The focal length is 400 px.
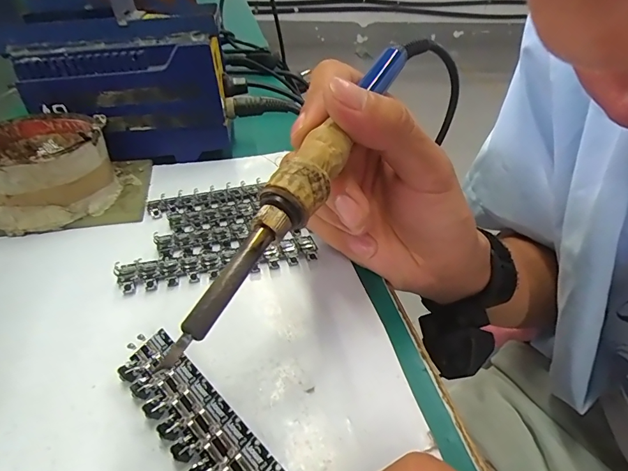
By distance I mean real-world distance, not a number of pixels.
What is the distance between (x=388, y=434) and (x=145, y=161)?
0.272m

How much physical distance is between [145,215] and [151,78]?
0.340 feet

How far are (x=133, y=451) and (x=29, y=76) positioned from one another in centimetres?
26.6

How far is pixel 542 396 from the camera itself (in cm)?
33.6

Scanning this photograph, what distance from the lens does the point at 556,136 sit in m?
0.264

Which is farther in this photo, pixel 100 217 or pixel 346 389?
pixel 100 217

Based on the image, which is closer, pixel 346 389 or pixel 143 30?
pixel 346 389

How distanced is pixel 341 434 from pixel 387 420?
0.019m

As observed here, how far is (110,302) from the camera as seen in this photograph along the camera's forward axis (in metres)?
0.205

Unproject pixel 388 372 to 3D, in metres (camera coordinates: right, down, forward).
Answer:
(0.032, 0.059, 0.171)

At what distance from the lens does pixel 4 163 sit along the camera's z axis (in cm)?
22.1

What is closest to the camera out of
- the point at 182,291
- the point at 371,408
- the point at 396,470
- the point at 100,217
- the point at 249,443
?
the point at 396,470

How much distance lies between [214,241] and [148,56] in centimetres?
15.2

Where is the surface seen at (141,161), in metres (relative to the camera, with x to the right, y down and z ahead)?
(-0.139, -0.060, 0.321)

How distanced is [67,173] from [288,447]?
0.205m

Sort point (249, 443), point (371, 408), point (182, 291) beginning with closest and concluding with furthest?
point (249, 443), point (371, 408), point (182, 291)

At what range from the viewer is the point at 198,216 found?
0.862 ft

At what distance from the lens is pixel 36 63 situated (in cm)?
27.8

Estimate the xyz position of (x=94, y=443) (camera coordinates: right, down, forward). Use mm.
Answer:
(-81, 77, 147)

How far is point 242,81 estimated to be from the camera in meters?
0.381

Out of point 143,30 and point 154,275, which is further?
point 143,30

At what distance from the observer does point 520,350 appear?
0.391 meters

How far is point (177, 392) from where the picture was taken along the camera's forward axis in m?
0.154
